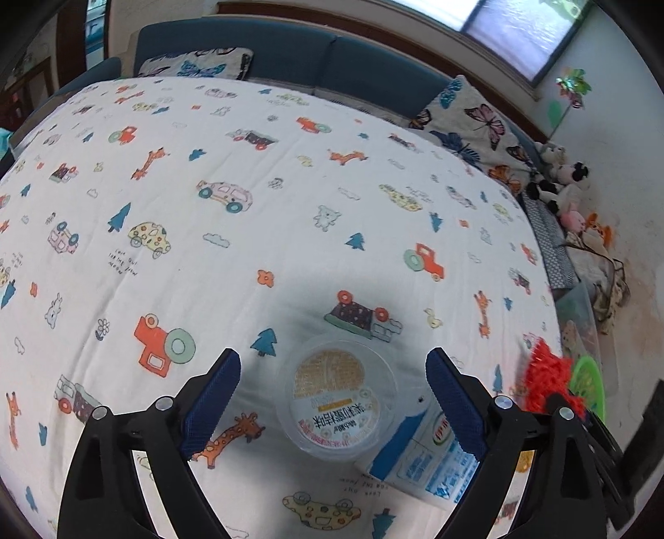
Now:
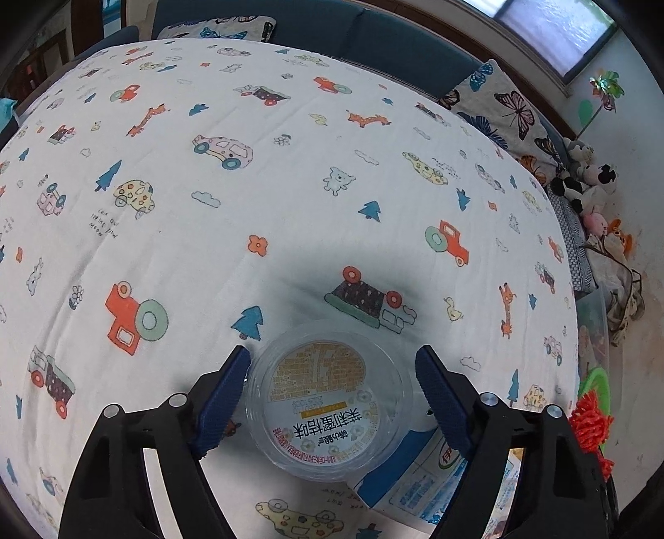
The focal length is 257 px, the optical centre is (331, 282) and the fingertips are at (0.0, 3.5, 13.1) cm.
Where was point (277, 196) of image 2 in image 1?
[276, 235]
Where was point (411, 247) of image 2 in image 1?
[392, 269]
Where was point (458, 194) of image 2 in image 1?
[431, 217]
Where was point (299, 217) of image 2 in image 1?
[296, 252]
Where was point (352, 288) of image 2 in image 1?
[346, 308]
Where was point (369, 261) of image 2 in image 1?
[358, 284]
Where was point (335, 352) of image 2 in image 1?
[339, 358]
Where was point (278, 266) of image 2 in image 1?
[284, 294]
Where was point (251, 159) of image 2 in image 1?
[251, 203]
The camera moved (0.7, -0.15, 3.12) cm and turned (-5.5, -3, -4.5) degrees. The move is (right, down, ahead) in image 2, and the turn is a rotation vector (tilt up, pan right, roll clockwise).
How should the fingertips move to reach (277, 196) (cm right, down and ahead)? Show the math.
Match in image 1: (276, 235)
Lens distortion: too large to triangulate
Estimated depth ~ 15.6 cm
Right of the camera ~ -3.5 cm
Down from the camera ~ -5.5 cm
From the fingertips = (right, down, depth) - fingertips = (-3.5, -5.5, 15.6) - (0.0, 3.5, 13.1) = (-3.5, -9.0, 2.5) cm
Between the fingers? no
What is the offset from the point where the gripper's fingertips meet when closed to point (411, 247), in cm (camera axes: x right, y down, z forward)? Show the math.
Match in image 1: (392, 269)
Lens distortion: small
Without the rotation = (392, 269) rotated by (5.5, 3, 4.5) degrees = (409, 249)
Parallax in x = 409 - 411 = -2 px, too small to triangulate
Estimated depth ~ 17.3 cm
Right of the camera ~ 5.6 cm
Down from the camera ~ -2.4 cm
From the fingertips = (right, down, depth) - fingertips = (5.6, -2.4, 17.3) - (0.0, 3.5, 13.1) = (5.6, -5.9, 4.2) cm
Between the fingers? no
